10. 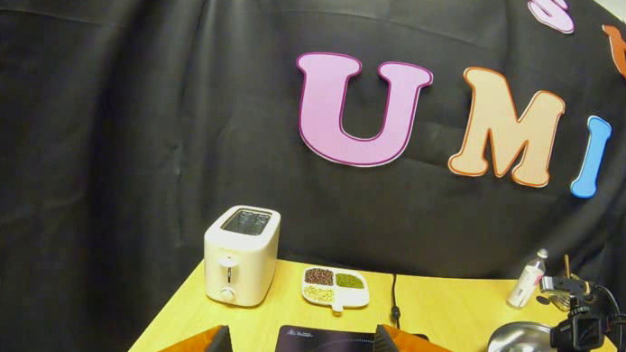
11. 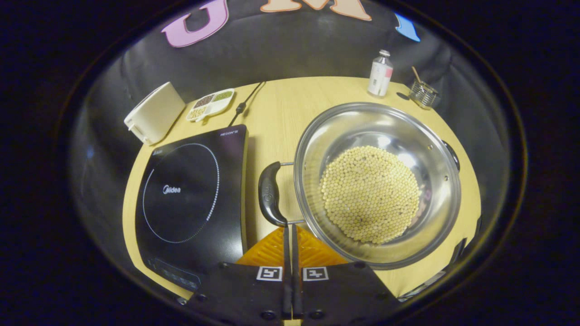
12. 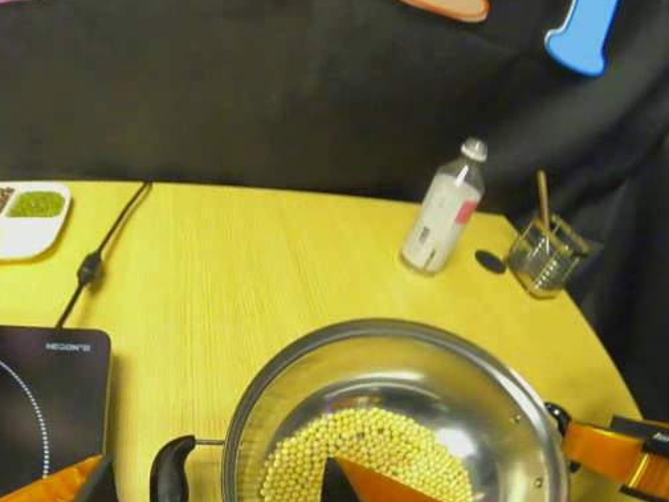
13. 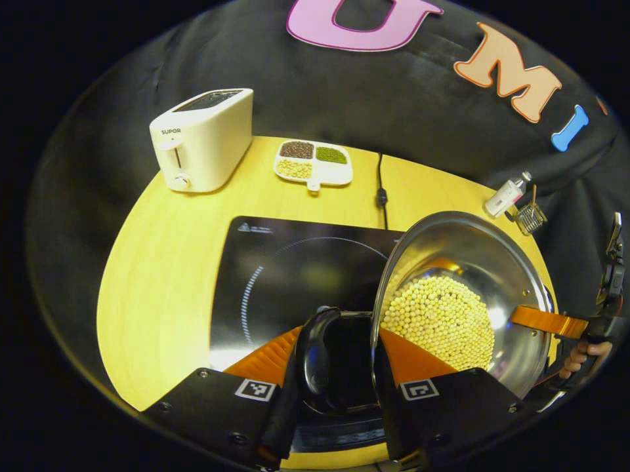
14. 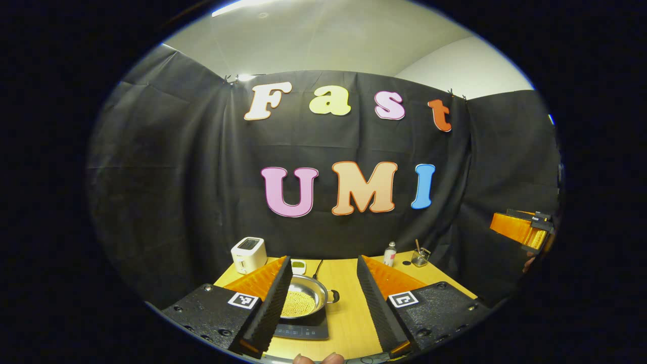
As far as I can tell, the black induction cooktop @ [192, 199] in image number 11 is 174 millimeters from the camera.
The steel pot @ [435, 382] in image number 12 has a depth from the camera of 303 millimeters.
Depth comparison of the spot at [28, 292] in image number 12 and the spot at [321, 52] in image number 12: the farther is the spot at [321, 52] in image number 12.
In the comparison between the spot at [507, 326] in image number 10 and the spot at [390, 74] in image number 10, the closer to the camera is the spot at [507, 326] in image number 10.
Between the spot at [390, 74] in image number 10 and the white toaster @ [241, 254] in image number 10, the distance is 524 millimeters.
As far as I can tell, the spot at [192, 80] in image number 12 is 439 millimeters from the camera.
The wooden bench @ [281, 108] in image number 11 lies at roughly 349 millimeters from the camera.
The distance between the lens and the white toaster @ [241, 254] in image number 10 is 452 millimeters.
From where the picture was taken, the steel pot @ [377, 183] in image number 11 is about 216 millimeters away.
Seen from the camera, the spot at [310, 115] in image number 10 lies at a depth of 646 millimeters.
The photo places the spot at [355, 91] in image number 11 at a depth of 376 millimeters.
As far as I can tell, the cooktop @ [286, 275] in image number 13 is 222 millimeters from the camera.
